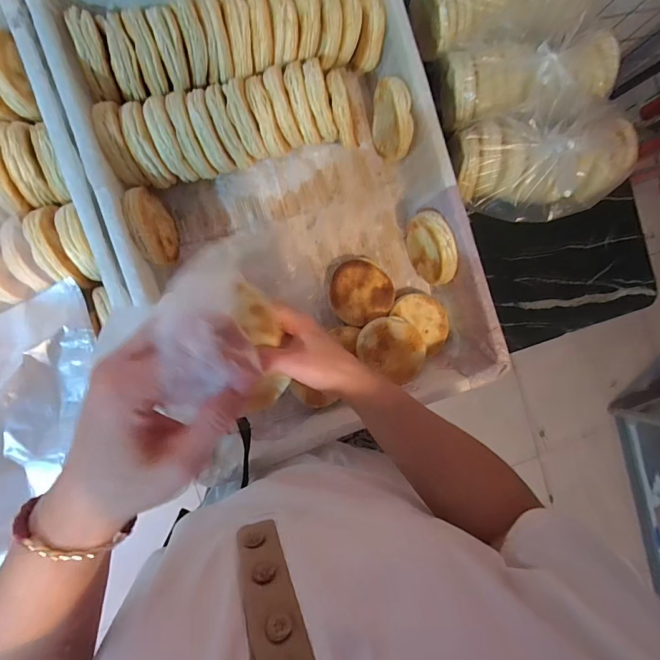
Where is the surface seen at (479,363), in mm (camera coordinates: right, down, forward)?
(206, 47, 514)

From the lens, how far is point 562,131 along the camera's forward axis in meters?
0.507

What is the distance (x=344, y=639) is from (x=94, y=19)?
2.026 ft

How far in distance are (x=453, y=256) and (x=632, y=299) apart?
15.18 inches

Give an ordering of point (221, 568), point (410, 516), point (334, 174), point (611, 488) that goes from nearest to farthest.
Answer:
point (221, 568), point (410, 516), point (334, 174), point (611, 488)

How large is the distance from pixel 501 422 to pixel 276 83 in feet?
4.783

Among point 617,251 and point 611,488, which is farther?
point 611,488

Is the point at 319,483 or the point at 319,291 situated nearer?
the point at 319,483

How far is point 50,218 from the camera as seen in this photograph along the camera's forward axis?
0.414 m

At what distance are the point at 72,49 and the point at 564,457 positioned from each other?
175.4 centimetres

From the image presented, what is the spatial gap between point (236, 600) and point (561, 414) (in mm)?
1528

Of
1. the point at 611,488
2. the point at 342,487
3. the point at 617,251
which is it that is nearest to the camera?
the point at 342,487

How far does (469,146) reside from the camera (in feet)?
1.676

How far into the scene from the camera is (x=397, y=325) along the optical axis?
52.0 cm

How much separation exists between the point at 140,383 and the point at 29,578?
0.124 meters

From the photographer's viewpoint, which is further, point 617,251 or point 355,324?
point 617,251

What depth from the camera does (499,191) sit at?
52.9 centimetres

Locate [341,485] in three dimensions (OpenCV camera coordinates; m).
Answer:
(0.011, 0.144, 0.344)

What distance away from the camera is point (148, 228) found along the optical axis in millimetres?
437

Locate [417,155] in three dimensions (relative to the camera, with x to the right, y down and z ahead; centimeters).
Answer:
(11.9, -23.9, 51.1)

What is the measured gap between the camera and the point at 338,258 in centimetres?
56.1

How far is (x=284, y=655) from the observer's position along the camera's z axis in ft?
0.585

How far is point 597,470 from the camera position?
4.630 feet
